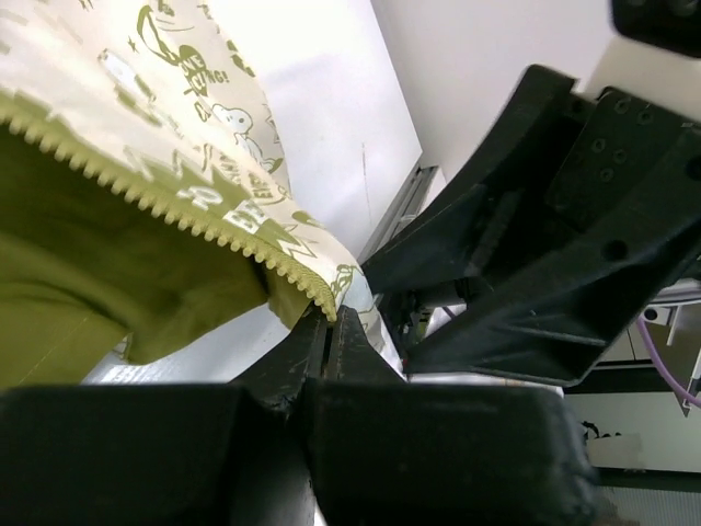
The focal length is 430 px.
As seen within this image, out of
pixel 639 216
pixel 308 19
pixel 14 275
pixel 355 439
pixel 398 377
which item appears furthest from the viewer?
pixel 308 19

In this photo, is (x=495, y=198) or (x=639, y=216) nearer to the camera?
(x=639, y=216)

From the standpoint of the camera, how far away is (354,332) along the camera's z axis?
0.373ft

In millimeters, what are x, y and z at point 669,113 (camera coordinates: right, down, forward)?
(114, -55, 152)

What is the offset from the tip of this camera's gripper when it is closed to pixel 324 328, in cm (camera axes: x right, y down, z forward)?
(-0.1, 0.0, -3.2)

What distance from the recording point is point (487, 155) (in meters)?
0.188

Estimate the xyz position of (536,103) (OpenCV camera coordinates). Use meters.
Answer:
(0.078, -0.068, 0.179)

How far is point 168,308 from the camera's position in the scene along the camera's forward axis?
0.214 metres

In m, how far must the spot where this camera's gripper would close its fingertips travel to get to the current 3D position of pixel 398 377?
0.067

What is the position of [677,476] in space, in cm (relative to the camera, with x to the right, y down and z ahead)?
(254.7, 162.9, 332.1)

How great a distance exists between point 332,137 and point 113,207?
0.882ft

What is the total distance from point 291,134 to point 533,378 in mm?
282

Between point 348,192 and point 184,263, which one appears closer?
point 184,263

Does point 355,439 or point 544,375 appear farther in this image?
point 544,375

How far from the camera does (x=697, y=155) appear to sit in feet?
0.439

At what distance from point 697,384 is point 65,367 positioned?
884 mm

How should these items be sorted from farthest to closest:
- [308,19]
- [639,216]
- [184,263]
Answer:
[308,19]
[184,263]
[639,216]

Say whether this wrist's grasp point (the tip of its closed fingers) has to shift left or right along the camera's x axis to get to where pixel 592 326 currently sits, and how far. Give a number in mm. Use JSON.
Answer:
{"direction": "right", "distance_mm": 103}

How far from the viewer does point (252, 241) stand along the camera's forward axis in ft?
0.383

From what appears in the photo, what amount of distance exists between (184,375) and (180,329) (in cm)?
3.3

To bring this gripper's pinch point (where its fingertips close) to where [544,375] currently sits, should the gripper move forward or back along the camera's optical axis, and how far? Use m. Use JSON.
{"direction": "forward", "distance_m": 0.027}

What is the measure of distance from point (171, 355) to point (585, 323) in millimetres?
199

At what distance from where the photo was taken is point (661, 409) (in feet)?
10.700

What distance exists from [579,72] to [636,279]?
1.870 ft

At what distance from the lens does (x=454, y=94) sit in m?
0.684

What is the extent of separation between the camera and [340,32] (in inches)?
19.64

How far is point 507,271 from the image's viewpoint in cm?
21.2
